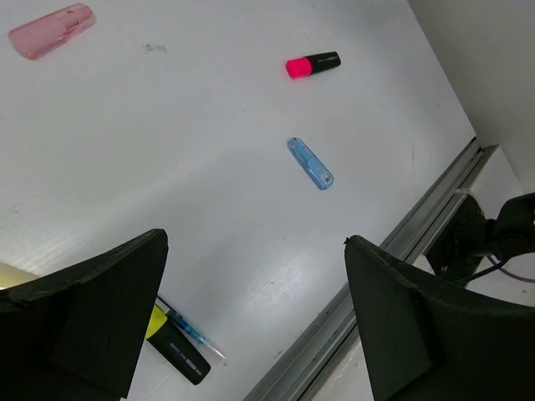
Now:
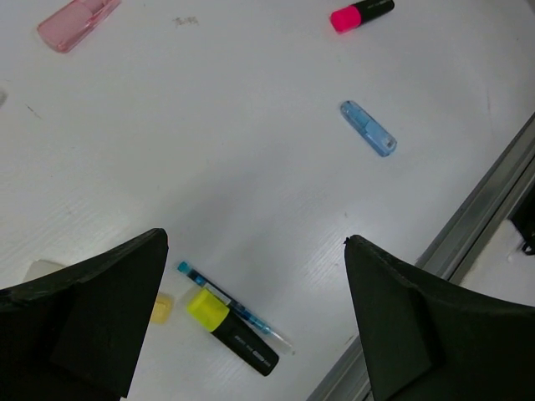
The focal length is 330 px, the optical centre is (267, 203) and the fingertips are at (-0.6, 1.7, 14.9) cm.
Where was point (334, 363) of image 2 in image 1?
[263, 376]
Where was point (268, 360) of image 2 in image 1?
[200, 369]
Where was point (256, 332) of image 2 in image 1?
[190, 342]
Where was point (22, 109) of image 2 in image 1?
out of view
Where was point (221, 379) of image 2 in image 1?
[152, 387]
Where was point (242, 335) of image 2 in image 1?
[176, 343]
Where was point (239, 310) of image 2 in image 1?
[177, 319]
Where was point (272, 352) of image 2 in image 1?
[205, 362]
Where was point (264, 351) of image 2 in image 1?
[197, 360]
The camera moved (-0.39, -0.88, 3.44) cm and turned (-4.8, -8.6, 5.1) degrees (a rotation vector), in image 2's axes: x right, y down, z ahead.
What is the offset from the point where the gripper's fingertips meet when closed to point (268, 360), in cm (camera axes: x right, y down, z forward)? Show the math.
In image 1: (200, 369)
Lens distortion: small
With the camera's turn undone = (200, 369) rotated by (4.8, 8.6, -5.1) degrees = (265, 336)
Shift in y = 336 - 360 = -24 px
Pixels from centre = 336 - 203 = 133 px
Depth = (focal length · move down - pixels from centre · move ahead) / shift = (330 · (-0.88) - 133 · 3.44) / (-24) = (-290.4 - 457.52) / (-24) = -747.92 / (-24) = 31.2 cm
Right of the camera ≈ 0.1 cm
Down from the camera ≈ 15.0 cm
Offset = (right, down, depth) - fingertips = (0.1, 15.0, 31.2) - (-0.6, 1.7, 14.9) = (0.7, 13.3, 16.3) cm
Is that point where the fingertips would close? no
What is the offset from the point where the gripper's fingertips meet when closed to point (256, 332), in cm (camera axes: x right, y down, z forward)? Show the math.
In image 1: (190, 342)
Lens distortion: small
With the camera's turn undone = (190, 342) rotated by (4.8, 8.6, -5.1) degrees = (253, 312)
Shift in y = 312 - 332 = -20 px
Pixels from centre = 312 - 203 = 109 px
Depth = (focal length · move down - pixels from centre · move ahead) / shift = (330 · (-0.88) - 109 · 3.44) / (-20) = (-290.4 - 374.96) / (-20) = -665.36 / (-20) = 33.3 cm
Right of the camera ≈ -1.2 cm
Down from the camera ≈ 13.1 cm
Offset = (right, down, depth) - fingertips = (-1.2, 13.1, 33.3) - (-0.6, 1.7, 14.9) = (-0.6, 11.4, 18.4) cm
Is that point where the fingertips would close? no
